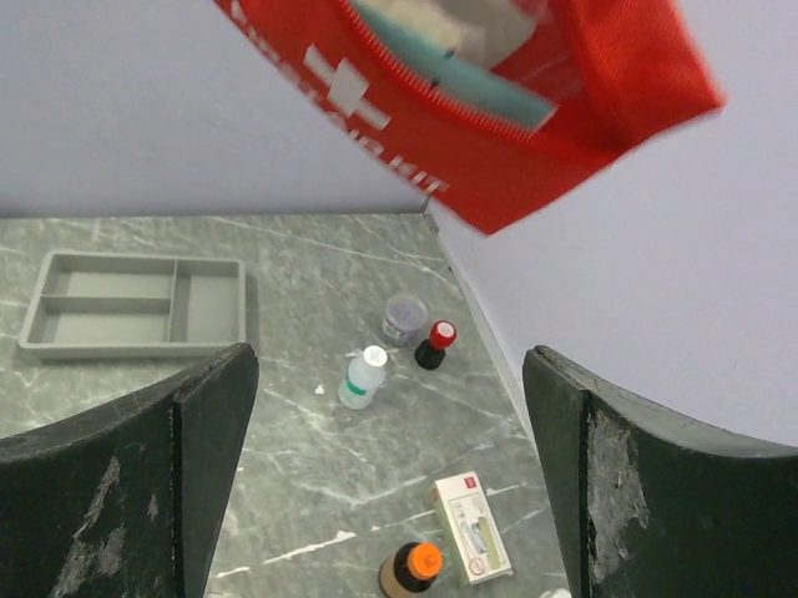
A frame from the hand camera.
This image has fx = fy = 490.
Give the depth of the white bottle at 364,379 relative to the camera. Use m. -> ~0.582 m
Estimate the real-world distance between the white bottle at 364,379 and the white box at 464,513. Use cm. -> ~19.0 cm
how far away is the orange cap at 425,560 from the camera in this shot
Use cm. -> ~45.1 cm
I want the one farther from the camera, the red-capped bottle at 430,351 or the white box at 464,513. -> the red-capped bottle
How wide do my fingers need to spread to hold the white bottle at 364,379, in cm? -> ~4.2 cm
